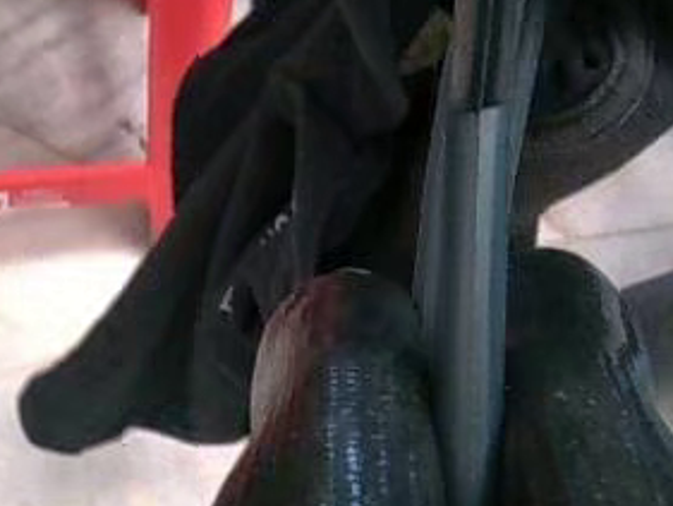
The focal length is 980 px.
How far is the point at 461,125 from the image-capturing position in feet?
0.254

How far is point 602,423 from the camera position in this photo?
0.212ft

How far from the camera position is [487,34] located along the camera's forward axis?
7.3 centimetres

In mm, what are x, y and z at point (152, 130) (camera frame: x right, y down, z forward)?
(-136, -90, 720)

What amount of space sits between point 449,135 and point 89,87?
0.881m

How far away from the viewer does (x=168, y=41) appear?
25.82 inches

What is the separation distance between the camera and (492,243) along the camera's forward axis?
0.075 meters

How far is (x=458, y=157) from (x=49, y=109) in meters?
0.867

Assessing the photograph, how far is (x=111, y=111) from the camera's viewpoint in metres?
0.906

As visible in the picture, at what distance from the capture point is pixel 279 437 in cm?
6.6

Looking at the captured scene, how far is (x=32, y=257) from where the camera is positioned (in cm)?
82.5

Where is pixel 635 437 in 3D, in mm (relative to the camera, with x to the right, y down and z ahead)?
(20, 12, 64)

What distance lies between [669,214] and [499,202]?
1046 millimetres

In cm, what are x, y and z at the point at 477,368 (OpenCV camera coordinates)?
(1.0, 0.8, 7.0)

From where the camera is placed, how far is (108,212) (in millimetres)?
862
